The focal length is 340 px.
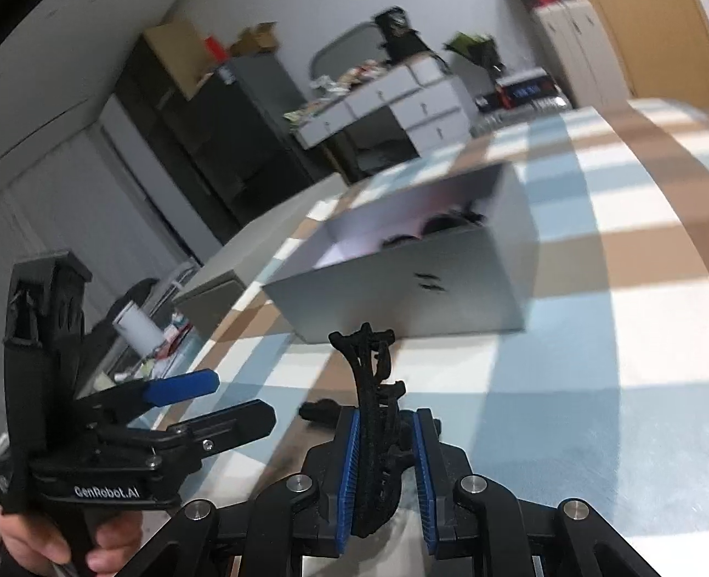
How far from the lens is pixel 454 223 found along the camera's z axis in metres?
0.197

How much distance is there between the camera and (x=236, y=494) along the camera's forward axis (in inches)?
7.04

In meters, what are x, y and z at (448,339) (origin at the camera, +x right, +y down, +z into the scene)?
(0.055, 0.029, 0.190)

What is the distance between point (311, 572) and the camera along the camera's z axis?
4.37 inches

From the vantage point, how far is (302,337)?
277mm

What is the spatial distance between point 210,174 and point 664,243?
281.9cm

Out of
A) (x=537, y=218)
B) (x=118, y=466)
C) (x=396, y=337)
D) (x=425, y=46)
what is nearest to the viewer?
(x=118, y=466)

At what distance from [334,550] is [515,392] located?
0.109 meters

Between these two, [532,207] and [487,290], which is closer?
[487,290]

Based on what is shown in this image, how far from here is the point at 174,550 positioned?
0.163ft

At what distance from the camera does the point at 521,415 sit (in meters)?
0.124

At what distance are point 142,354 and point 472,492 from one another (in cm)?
139.0

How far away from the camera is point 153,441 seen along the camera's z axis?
0.109 m

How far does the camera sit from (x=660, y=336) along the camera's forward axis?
105 mm

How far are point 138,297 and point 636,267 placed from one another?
2.570 metres

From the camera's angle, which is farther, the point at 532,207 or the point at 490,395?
the point at 532,207

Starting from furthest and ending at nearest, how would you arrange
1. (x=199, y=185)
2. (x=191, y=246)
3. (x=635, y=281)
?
(x=191, y=246)
(x=199, y=185)
(x=635, y=281)

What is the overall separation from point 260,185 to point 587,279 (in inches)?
93.10

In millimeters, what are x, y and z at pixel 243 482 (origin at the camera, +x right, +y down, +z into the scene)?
(-76, 123, 186)

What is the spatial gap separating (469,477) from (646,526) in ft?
0.234

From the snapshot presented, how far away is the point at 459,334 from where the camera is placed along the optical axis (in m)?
0.187

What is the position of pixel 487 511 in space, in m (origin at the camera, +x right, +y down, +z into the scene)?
(0.029, 0.049, 0.059)

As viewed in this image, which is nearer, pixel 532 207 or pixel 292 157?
pixel 532 207
